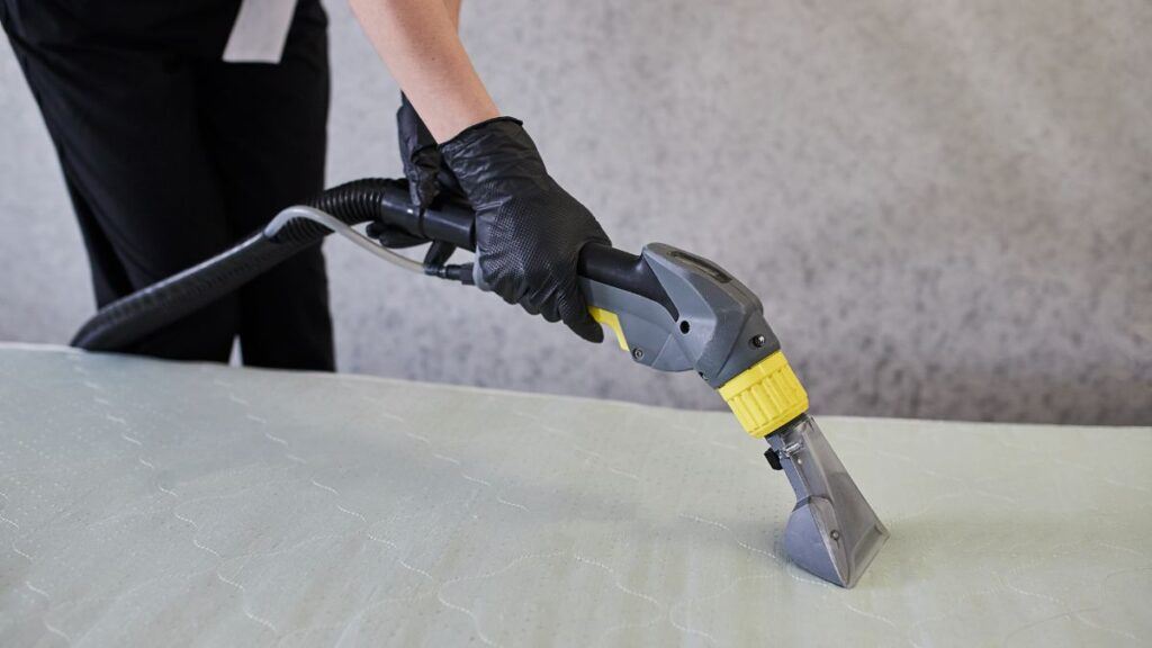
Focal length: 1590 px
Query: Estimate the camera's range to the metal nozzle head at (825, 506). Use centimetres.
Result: 99.6 cm
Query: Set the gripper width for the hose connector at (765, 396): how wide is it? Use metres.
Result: 0.045 m
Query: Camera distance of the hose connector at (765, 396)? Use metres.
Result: 0.984 m
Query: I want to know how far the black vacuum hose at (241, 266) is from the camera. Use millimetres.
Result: 1276 mm
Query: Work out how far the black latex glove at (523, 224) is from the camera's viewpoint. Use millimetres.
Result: 1032 mm
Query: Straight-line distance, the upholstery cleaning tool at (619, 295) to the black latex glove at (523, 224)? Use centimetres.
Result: 7.8 cm
